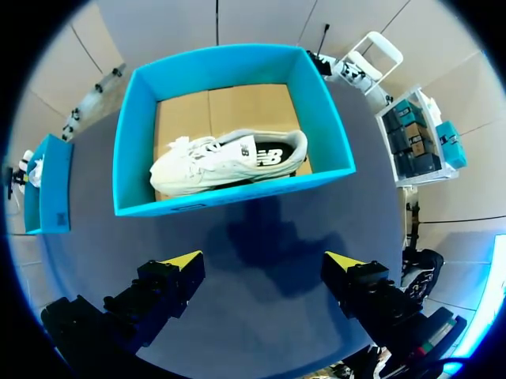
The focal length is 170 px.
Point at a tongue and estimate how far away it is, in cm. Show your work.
Location: (241, 150)
Opposite edges: (220, 151), (256, 151)
Size in the image = 256 - 220 = 36 px
Physical size ≈ 5.5 cm
Depth = focal length × physical size / size in the image = 170 × 5.5 / 36 = 26.0 cm
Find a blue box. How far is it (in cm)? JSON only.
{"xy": [231, 65], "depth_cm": 28.3}
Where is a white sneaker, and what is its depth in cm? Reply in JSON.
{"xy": [204, 163], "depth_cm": 23.7}
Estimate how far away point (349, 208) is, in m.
0.377
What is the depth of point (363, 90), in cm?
152.2
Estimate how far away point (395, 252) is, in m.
0.394
